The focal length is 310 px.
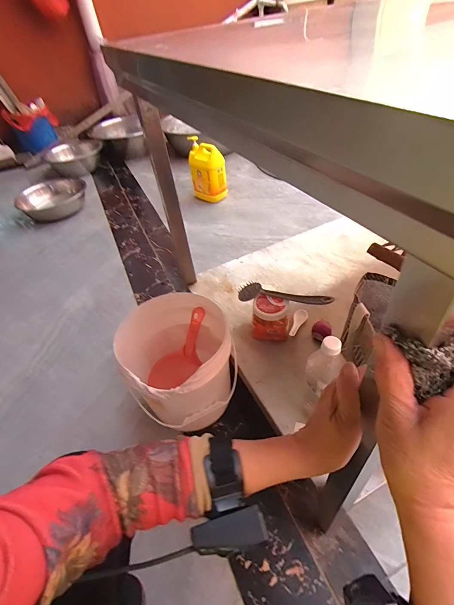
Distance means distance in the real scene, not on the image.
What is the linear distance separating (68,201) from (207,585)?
1721 millimetres

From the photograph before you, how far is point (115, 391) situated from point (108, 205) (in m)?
1.219

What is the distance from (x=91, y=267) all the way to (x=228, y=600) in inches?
49.07

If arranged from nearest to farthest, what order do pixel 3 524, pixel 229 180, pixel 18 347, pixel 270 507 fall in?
pixel 3 524
pixel 270 507
pixel 18 347
pixel 229 180

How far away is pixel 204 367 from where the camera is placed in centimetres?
63.6

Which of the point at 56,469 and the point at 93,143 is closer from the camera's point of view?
the point at 56,469

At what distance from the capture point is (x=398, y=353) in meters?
0.221

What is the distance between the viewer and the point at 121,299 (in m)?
1.186

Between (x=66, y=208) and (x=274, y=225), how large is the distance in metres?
1.114

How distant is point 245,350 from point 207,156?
4.066 feet

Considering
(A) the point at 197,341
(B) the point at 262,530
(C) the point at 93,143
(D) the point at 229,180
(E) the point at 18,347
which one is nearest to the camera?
(B) the point at 262,530

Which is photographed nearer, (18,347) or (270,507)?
(270,507)

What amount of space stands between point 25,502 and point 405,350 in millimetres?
303

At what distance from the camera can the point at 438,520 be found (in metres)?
0.205

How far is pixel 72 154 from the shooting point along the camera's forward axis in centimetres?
212.6

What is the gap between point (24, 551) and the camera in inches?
8.32

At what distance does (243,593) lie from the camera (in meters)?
0.589

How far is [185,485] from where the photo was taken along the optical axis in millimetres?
295

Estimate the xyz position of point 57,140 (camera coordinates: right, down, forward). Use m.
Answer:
(-1.205, -1.153, 2.222)

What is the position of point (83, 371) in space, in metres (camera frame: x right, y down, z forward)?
(-0.465, 0.222, 1.012)

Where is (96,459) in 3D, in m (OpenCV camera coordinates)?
(-0.124, 0.150, 0.298)

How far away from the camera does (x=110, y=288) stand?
1.277 metres

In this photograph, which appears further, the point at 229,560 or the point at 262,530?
the point at 229,560
